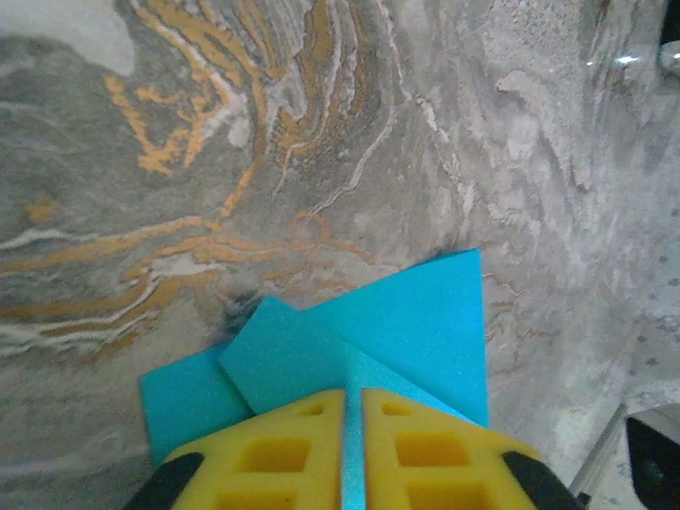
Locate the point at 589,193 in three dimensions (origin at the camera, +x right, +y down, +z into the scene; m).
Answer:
(0.124, -0.031, 0.210)

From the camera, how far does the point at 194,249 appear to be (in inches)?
2.46

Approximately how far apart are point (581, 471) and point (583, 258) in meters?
0.308

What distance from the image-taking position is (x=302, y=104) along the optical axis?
0.232 feet

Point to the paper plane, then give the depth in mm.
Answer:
[409, 319], 106 mm

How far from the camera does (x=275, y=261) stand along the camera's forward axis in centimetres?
7.4

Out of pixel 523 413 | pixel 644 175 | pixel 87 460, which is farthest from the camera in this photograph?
pixel 644 175

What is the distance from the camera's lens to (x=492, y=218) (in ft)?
0.440

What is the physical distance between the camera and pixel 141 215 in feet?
0.183

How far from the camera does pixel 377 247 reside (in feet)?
0.309

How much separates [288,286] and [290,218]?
0.042 feet

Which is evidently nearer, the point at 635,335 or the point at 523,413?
the point at 523,413

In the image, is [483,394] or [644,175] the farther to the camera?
[644,175]

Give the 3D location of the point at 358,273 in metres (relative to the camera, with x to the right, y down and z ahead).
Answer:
(0.003, 0.004, 0.092)

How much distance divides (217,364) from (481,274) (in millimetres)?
86

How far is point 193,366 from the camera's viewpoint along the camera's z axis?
6.6 centimetres

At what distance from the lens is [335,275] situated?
0.283 feet

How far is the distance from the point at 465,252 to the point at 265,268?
0.067 metres
